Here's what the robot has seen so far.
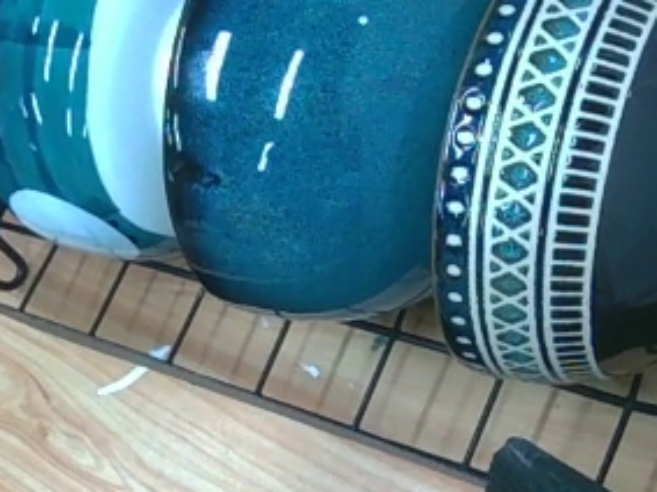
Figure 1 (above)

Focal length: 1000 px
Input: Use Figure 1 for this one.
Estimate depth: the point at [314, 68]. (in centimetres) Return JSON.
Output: {"value_cm": 22.2}
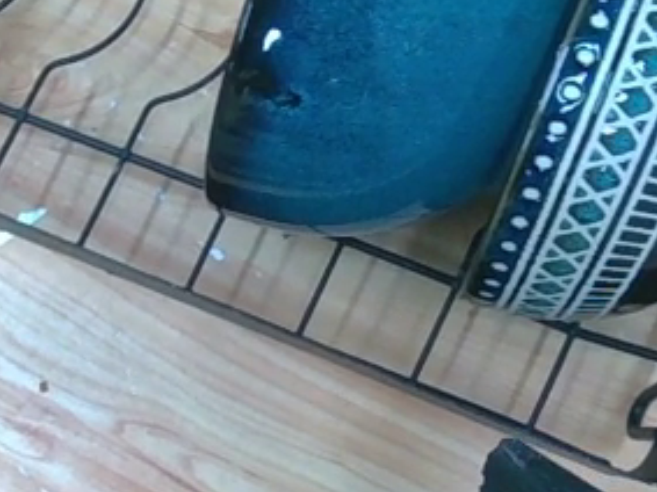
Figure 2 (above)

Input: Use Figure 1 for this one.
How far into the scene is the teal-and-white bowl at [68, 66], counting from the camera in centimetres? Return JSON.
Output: {"value_cm": 26.8}
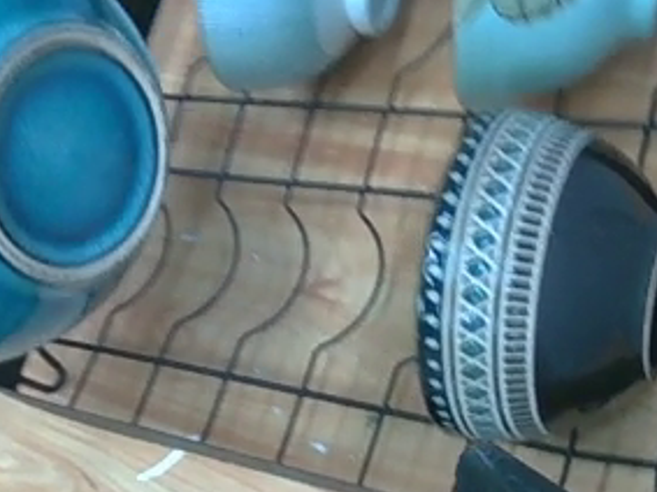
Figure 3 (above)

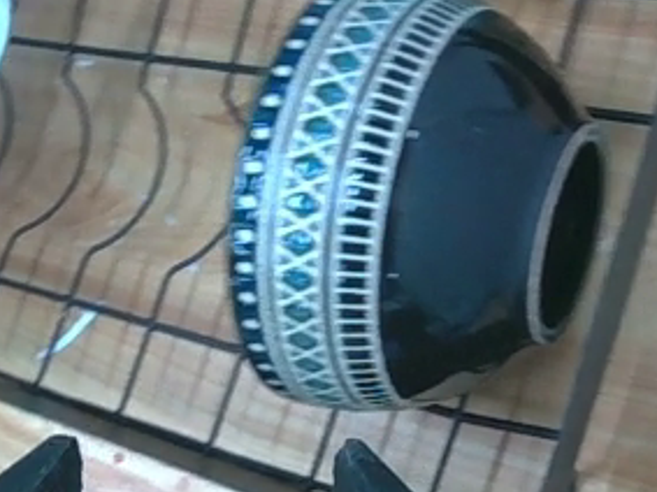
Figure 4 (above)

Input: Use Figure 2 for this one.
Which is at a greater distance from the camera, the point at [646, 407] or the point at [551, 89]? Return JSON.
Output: {"value": "point at [646, 407]"}
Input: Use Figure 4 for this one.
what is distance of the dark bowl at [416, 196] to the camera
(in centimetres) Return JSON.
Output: {"value_cm": 21.1}
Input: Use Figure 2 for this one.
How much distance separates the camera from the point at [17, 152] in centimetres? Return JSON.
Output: {"value_cm": 32.8}
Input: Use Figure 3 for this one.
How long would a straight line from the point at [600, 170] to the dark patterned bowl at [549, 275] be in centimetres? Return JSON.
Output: {"value_cm": 3.9}
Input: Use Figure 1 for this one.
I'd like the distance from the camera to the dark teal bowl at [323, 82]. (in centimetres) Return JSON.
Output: {"value_cm": 22.2}
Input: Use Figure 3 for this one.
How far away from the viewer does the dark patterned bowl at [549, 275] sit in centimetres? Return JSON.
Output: {"value_cm": 29.1}
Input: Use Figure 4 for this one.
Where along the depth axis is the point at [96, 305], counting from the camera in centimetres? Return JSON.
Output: {"value_cm": 36.1}
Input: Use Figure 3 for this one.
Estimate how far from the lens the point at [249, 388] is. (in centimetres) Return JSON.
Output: {"value_cm": 43.5}
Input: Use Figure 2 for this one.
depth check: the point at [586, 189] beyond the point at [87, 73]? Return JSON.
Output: {"value": false}
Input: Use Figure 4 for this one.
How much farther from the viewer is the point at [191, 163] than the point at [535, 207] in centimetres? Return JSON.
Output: {"value_cm": 14.2}
